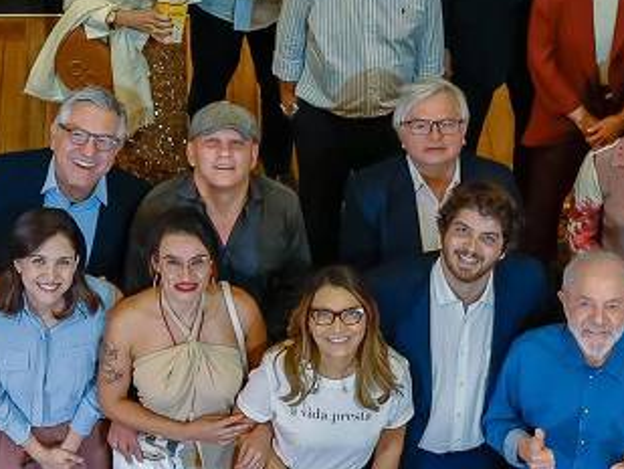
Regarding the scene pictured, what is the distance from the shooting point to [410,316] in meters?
4.52

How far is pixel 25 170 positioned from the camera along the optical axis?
4.77m

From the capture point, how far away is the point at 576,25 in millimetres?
5356

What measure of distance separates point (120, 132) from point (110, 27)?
0.69 meters

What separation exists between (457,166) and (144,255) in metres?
0.82

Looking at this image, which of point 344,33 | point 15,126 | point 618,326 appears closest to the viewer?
point 618,326

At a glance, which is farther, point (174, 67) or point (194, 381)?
point (174, 67)

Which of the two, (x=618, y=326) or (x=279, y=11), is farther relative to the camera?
(x=279, y=11)

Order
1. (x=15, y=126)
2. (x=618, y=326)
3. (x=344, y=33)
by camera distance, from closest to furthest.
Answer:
(x=618, y=326), (x=344, y=33), (x=15, y=126)

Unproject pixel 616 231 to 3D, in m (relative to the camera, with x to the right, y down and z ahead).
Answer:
(0.77, -0.01, 4.95)

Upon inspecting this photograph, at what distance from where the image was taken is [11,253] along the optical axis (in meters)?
4.37

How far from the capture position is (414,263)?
4531 millimetres

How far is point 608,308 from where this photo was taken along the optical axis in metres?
4.22

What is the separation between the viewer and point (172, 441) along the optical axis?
15.2 ft

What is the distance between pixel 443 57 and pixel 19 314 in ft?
5.14

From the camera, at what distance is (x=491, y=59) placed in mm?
5762

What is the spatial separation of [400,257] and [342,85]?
0.89 meters

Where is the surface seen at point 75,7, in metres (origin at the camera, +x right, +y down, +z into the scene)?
(-0.63, -0.61, 5.23)

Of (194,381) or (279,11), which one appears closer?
(194,381)

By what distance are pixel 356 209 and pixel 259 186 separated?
0.27 m

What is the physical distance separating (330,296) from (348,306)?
1.8 inches

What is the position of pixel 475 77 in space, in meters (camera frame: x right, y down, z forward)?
(0.49, -0.47, 5.83)

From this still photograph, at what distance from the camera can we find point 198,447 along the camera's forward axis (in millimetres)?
4673
